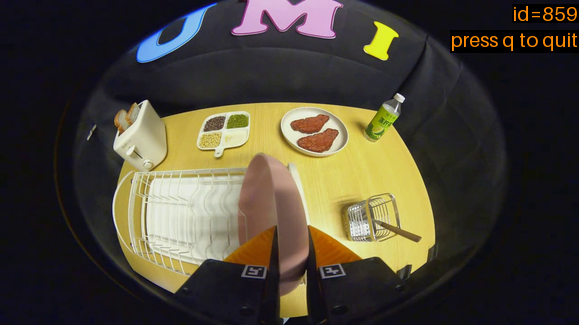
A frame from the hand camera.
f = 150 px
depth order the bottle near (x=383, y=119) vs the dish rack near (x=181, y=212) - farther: bottle
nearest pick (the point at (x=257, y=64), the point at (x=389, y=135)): point at (x=257, y=64)
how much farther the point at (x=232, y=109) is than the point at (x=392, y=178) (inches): 2.7
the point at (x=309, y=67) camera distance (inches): 16.8
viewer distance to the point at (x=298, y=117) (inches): 17.5
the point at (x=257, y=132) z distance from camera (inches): 16.0
